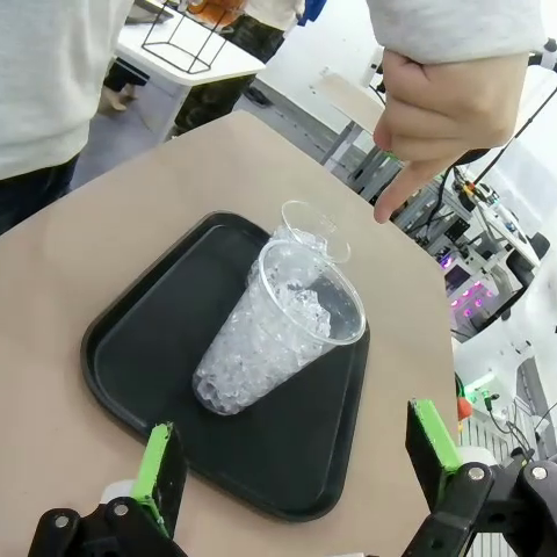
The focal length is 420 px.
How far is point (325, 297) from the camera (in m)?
0.333
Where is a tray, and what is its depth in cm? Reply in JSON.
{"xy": [280, 453], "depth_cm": 36.7}
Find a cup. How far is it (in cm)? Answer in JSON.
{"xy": [282, 333], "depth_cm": 27.4}
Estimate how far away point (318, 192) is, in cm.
79.6
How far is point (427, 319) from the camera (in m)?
0.718
